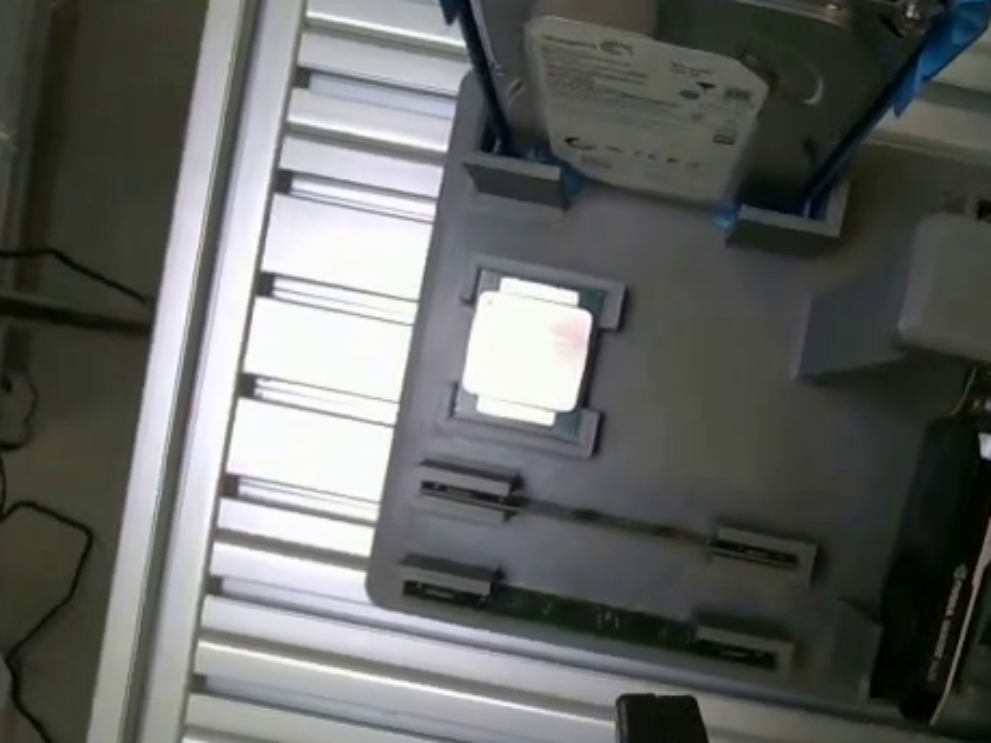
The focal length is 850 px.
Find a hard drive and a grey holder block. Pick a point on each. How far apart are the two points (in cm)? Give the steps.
Hard drive: pixel (683, 68), depth ≈ 20.4 cm
Grey holder block: pixel (955, 288), depth ≈ 17.9 cm
Offset across the image ≈ 8.0 cm
Depth offset = 20.4 - 17.9 = 2.5 cm
Total distance = √(offset across the image² + depth offset²) = √(8.0² + 2.5²) = 8.4 cm
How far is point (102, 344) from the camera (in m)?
1.15
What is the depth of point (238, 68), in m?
0.32
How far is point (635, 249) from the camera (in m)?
0.31
